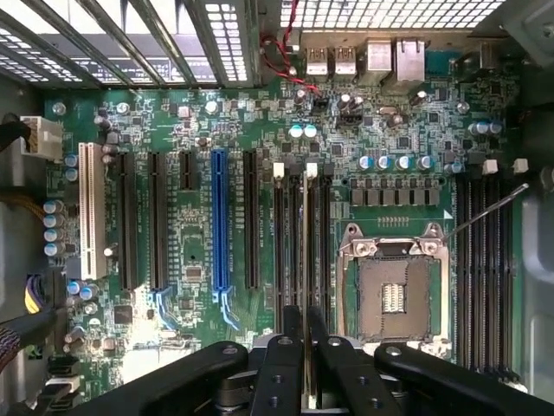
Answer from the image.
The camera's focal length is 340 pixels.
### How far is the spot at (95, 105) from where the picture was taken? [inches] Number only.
8.9

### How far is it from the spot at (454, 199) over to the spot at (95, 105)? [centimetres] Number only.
25.1

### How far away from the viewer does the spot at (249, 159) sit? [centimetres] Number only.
21.8

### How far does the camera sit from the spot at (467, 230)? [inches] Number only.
9.0

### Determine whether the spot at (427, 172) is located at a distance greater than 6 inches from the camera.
Yep

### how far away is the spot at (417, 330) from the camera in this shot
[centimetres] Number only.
23.1

